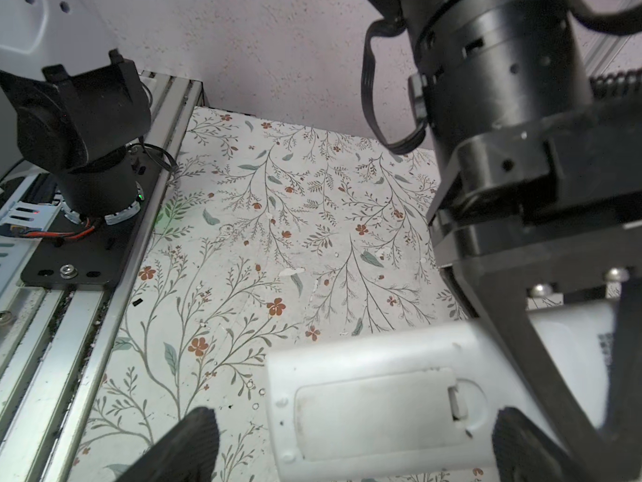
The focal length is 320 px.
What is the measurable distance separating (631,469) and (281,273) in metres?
0.310

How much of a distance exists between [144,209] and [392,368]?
351 millimetres

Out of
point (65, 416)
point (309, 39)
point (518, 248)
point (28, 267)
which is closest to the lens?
point (518, 248)

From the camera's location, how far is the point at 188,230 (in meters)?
0.375

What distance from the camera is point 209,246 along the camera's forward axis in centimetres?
36.7

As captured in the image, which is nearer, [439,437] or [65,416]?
[439,437]

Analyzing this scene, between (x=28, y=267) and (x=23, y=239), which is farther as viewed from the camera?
(x=23, y=239)

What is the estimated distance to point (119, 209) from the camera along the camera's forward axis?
1.143 ft

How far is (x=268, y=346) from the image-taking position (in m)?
0.306

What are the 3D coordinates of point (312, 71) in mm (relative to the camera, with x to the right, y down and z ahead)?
(-13, -293, 592)

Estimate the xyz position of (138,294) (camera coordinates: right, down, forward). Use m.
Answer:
(-0.168, 0.047, 0.317)

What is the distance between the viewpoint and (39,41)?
236mm

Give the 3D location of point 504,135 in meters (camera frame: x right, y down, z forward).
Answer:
(0.045, -0.024, 0.072)

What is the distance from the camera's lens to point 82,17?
25.2 cm

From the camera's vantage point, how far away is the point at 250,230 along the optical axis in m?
0.393

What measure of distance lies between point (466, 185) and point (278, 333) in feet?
0.884

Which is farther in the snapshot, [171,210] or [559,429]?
[171,210]

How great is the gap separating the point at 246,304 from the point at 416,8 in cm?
27.7

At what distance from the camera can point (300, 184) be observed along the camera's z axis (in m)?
0.467

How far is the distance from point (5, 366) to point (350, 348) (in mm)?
285

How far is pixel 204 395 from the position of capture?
0.270m

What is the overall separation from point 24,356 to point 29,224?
0.136 m

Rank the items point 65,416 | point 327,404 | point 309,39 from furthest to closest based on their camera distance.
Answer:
point 309,39 > point 65,416 > point 327,404
